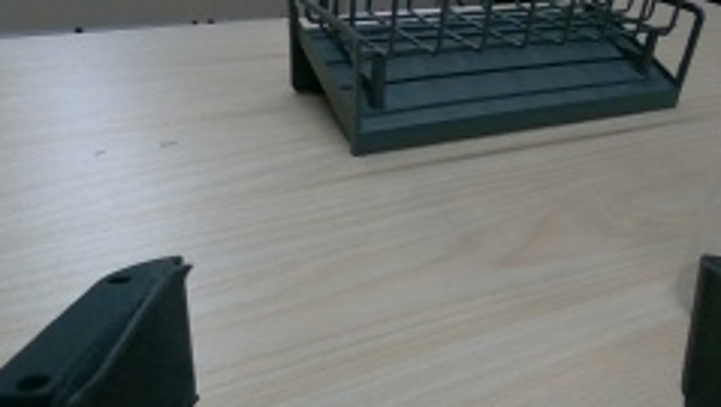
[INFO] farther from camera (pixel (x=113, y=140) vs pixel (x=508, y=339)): Pixel (x=113, y=140).
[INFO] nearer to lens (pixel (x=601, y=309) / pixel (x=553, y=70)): Pixel (x=601, y=309).
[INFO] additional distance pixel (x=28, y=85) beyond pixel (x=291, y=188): 8 cm.
